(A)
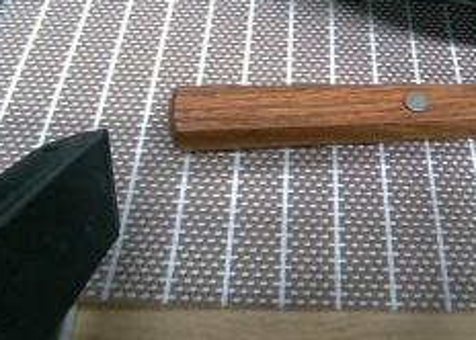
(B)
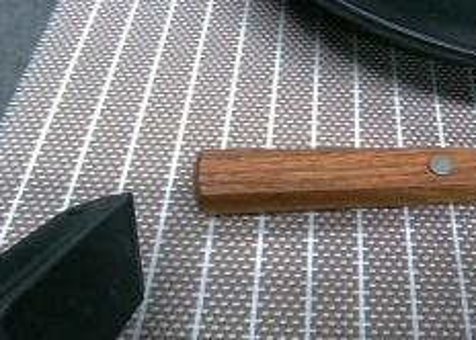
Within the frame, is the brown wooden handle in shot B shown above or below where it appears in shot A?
below
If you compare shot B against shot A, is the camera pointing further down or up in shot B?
up
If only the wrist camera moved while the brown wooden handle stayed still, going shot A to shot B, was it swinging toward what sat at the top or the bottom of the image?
the top
